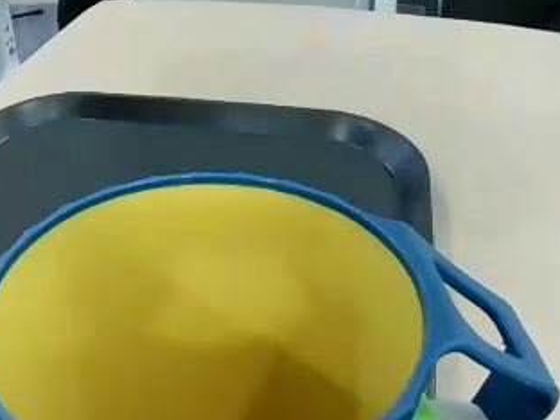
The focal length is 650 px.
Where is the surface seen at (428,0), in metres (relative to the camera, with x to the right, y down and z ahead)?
(0.680, -0.926, 2.773)

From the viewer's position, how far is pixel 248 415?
0.154 meters

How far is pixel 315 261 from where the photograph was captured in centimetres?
13.4

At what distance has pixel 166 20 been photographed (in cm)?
54.0

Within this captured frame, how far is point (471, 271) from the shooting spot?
293 mm

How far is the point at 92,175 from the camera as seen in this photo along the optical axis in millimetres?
343

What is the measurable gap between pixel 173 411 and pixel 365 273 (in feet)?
0.204

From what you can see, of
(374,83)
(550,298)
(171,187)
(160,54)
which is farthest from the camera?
(160,54)

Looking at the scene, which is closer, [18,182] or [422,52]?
[18,182]

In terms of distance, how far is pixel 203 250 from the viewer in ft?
0.460

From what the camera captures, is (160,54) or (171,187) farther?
(160,54)

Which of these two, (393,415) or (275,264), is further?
(275,264)

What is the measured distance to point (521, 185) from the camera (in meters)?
0.349

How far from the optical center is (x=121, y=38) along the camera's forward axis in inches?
20.11

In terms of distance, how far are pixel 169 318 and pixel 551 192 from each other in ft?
0.885

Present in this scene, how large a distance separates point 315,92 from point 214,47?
105mm

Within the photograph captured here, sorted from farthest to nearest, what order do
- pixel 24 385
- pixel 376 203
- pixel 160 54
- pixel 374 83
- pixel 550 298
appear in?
pixel 160 54 > pixel 374 83 > pixel 376 203 > pixel 550 298 > pixel 24 385

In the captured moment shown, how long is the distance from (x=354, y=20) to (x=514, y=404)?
1.549ft

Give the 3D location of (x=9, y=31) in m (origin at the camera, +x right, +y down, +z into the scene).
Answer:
(-0.402, -0.267, 0.890)

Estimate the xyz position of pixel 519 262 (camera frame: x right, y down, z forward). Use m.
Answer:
(0.116, 0.026, 0.299)

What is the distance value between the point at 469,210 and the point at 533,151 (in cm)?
8.3

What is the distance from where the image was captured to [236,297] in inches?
5.67

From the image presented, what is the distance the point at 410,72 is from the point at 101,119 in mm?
223
